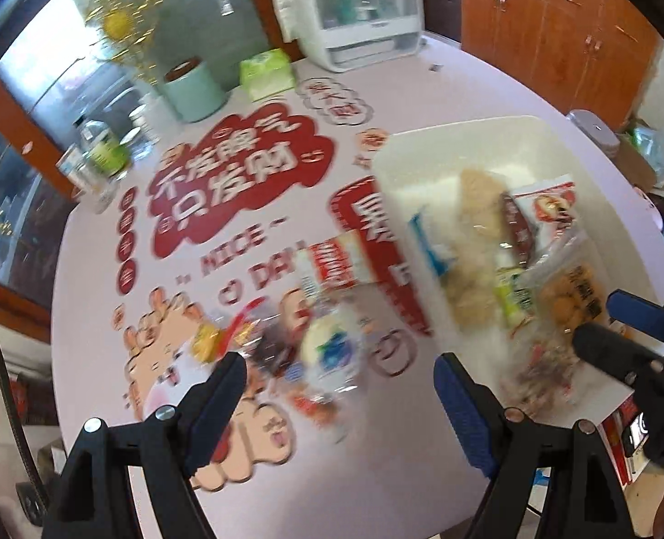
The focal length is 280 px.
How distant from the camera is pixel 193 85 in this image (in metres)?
0.431

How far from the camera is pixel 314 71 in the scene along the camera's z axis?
50.6 centimetres

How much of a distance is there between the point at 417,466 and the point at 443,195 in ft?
0.971

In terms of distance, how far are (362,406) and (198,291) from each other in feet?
0.769

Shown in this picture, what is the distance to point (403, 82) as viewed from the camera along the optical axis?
1.436ft

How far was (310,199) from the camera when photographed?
34.7 cm

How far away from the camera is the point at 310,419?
0.787ft

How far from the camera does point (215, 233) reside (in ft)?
1.165

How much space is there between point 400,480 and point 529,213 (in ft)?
0.988

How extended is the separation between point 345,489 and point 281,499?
0.068m

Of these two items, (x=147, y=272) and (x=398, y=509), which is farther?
(x=147, y=272)

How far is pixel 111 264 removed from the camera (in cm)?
38.5

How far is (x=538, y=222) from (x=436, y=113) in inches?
10.07

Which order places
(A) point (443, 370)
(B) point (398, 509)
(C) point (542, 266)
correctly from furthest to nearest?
1. (C) point (542, 266)
2. (B) point (398, 509)
3. (A) point (443, 370)

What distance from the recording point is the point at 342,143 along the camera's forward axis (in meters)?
0.383

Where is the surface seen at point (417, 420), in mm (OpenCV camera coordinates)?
(79, 138, 223)

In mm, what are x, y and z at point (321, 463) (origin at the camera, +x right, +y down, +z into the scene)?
(-11, 183, 220)

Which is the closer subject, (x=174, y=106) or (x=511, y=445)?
(x=511, y=445)

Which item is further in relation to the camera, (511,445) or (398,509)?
(398,509)

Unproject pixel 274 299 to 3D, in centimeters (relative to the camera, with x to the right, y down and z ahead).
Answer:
(-6.3, 3.2, 29.9)

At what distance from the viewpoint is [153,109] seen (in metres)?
0.435

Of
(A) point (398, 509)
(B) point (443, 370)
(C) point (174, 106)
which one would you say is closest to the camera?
(B) point (443, 370)

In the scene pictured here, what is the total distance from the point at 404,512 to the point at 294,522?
111 mm
